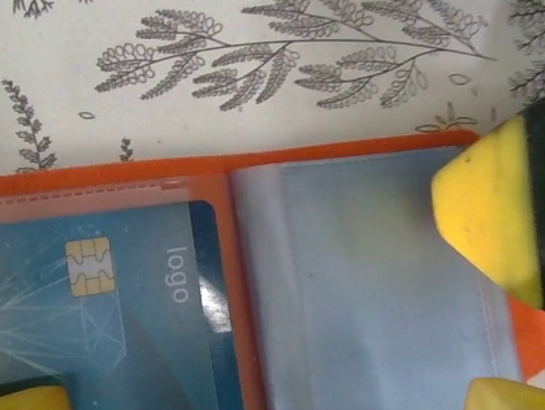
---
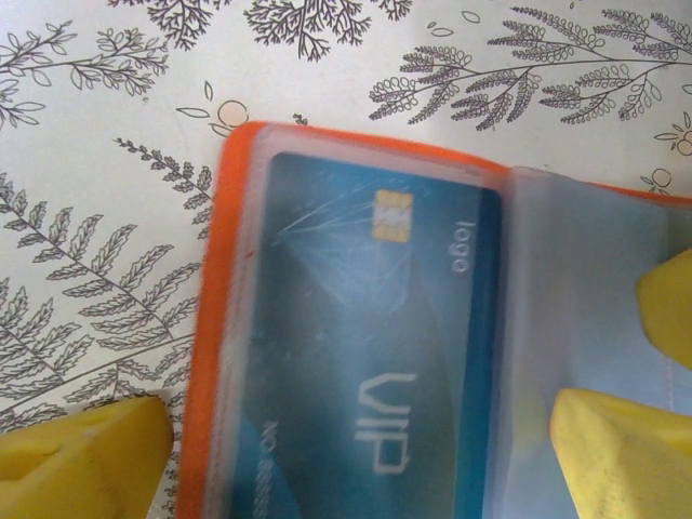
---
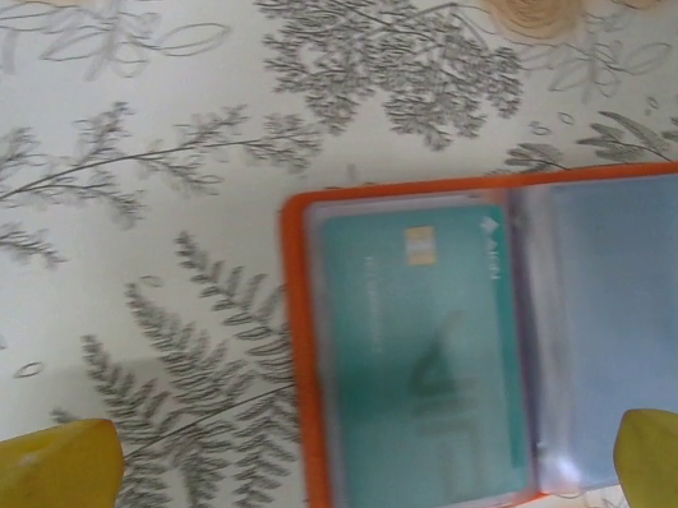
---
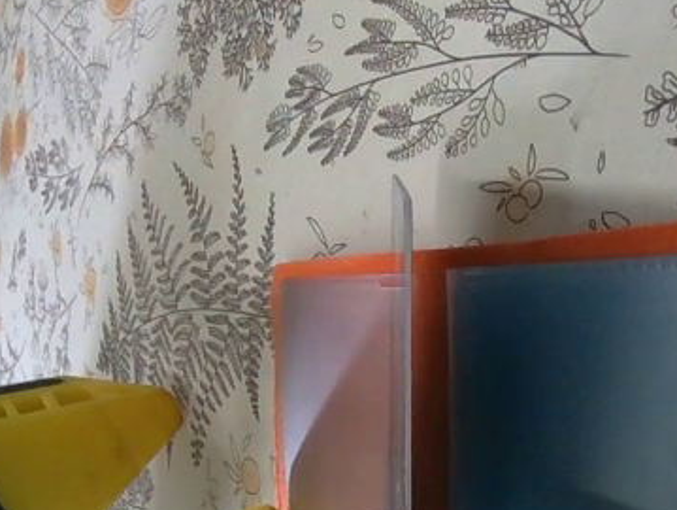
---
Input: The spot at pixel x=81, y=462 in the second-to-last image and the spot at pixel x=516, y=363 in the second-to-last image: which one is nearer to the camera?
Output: the spot at pixel x=81, y=462 in the second-to-last image
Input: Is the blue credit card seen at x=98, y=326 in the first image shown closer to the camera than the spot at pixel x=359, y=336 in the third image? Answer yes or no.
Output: yes
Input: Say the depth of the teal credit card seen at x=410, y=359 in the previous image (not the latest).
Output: 140 millimeters
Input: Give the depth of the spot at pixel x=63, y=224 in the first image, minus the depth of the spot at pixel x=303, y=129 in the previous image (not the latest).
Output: -52 millimeters
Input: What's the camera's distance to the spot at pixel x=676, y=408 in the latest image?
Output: 90 millimeters
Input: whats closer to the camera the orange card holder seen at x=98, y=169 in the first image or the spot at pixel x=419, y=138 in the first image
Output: the orange card holder seen at x=98, y=169 in the first image
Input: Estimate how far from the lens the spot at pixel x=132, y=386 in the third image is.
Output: 140 millimeters
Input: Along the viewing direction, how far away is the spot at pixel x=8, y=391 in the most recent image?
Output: 232 millimeters
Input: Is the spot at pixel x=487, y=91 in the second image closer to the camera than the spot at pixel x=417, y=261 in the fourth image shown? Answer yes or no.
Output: yes
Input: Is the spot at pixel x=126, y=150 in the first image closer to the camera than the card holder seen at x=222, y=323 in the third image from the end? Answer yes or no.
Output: no
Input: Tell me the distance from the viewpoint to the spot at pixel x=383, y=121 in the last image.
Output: 160 millimeters
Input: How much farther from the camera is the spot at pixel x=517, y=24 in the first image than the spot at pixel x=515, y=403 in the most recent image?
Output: 40 millimeters
